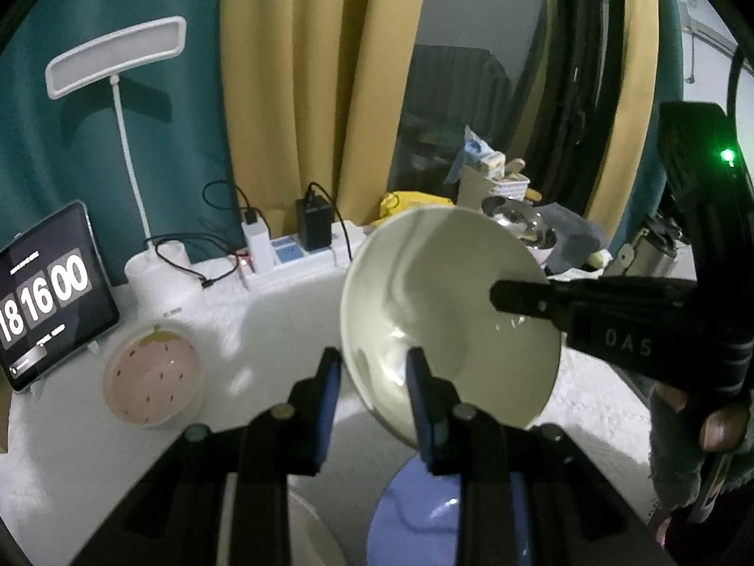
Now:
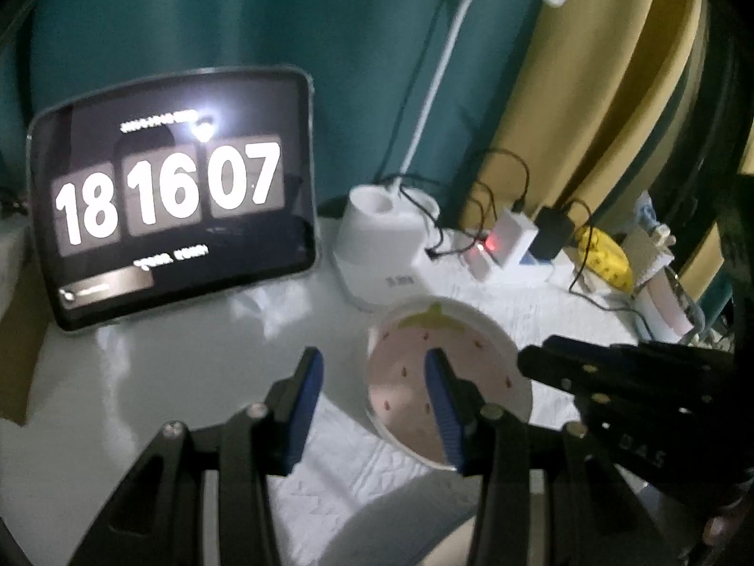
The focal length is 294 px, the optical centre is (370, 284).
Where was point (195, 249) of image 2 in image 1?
[59, 328]
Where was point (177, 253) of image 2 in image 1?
[52, 332]
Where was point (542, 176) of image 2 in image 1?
[280, 177]
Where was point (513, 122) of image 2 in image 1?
[233, 147]
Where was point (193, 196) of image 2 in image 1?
[50, 298]
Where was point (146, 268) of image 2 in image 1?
[41, 345]
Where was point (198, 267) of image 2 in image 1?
[63, 337]
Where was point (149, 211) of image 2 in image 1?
[34, 313]
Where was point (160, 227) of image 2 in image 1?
[41, 320]
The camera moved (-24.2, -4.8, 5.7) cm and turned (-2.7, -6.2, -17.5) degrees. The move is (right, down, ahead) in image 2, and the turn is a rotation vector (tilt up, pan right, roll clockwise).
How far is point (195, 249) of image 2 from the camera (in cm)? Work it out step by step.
Match in image 1: (59, 328)
Lens distortion: too large to triangulate
Depth ≈ 19.0 cm
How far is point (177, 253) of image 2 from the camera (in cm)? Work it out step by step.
Match in image 1: (52, 332)
Lens distortion: too large to triangulate
Depth ≈ 18.3 cm
